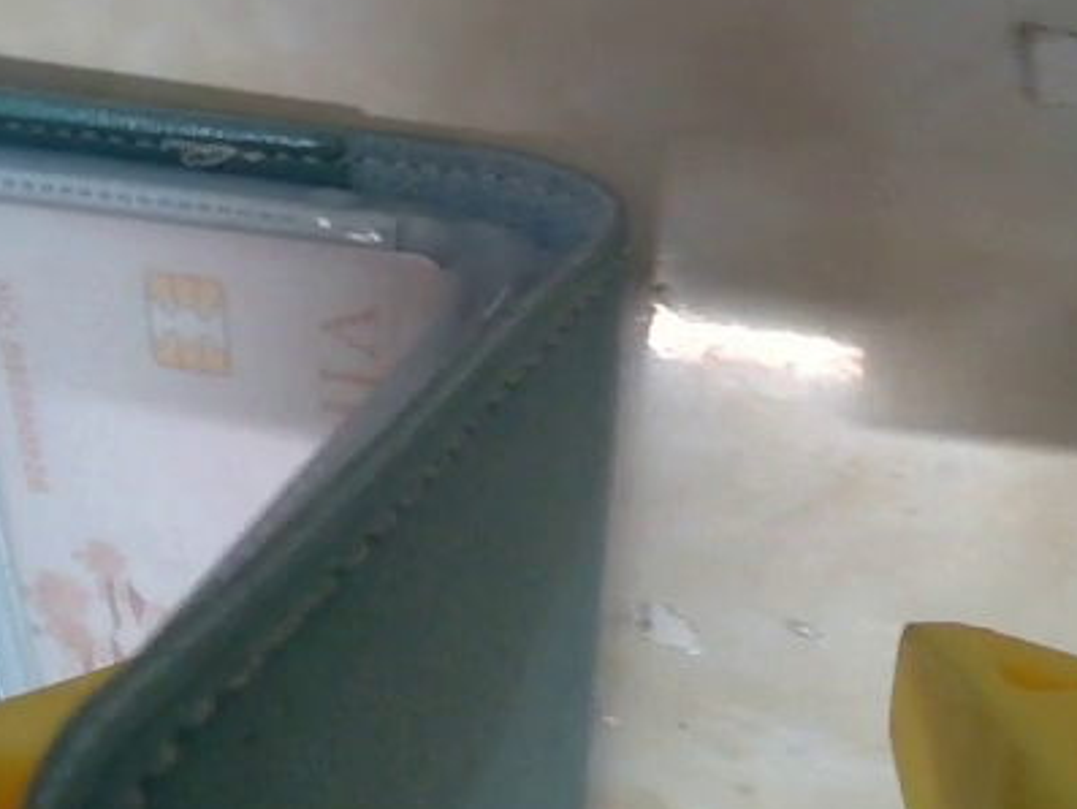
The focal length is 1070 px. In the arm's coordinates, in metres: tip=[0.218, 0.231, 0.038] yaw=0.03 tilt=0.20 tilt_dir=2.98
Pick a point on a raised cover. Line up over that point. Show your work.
Raised cover: pixel (429, 533)
Going straight down, the gripper lands at: (649, 475)
Offset right in the image ≈ -0.010 m
Offset up in the image ≈ 0.021 m, ignoring height (the point only appears below the landing spot because of the viewpoint)
Image right, in the arm's axes = (cos(yaw), sin(yaw)) = (cos(0.03), sin(0.03)) = (1.000, 0.030)
Image up, in the arm's axes = (-sin(yaw), cos(yaw)) = (-0.030, 1.000)
Move = offset right × image right + offset up × image up = -0.010 × (1.000, 0.030) + 0.021 × (-0.030, 1.000) = (-0.011, 0.021) m
New position = tip + move = (0.218, 0.231) + (-0.011, 0.021) = (0.207, 0.252) m
Length of the move = √((-0.011)² + 0.021²) = 0.024 m
Lined up to begin with (within 0.02 m)? 0.024 ≥ 0.02, so no
